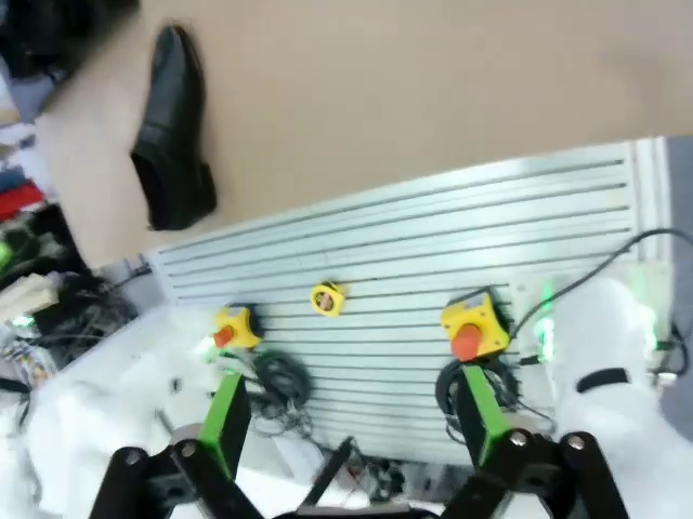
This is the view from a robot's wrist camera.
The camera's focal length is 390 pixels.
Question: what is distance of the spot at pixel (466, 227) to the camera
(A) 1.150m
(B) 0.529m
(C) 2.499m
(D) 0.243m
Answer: (B)

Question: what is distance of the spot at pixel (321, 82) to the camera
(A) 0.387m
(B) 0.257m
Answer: (A)

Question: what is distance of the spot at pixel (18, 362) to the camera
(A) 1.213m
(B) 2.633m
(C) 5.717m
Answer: (B)

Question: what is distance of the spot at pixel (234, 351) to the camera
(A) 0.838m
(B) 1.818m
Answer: (A)

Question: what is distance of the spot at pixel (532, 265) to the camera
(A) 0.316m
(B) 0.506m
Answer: (B)

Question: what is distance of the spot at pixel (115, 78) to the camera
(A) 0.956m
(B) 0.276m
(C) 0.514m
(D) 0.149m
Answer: (C)

